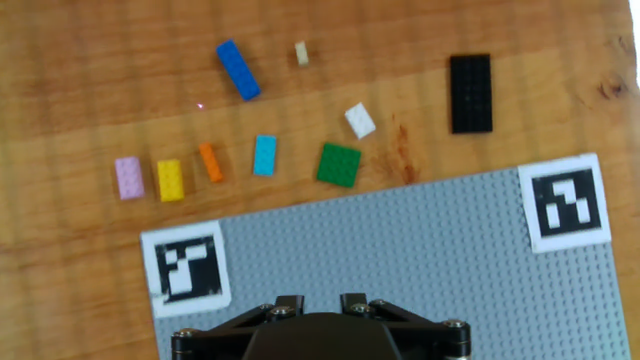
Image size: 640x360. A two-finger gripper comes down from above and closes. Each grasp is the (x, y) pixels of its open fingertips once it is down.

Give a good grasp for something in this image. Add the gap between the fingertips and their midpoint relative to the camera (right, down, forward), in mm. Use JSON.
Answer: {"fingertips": [[219, 84], [260, 61]], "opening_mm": 39, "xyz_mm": [-69, -93, 372]}

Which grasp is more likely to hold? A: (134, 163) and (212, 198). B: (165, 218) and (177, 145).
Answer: B

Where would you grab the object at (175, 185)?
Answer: [[165, 138], [180, 223]]

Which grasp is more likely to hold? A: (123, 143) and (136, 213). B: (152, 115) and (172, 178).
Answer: A

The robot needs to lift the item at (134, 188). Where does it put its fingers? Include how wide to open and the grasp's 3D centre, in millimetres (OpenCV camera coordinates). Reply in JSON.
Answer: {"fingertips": [[126, 145], [138, 209]], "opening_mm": 54, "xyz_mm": [-158, -7, 373]}

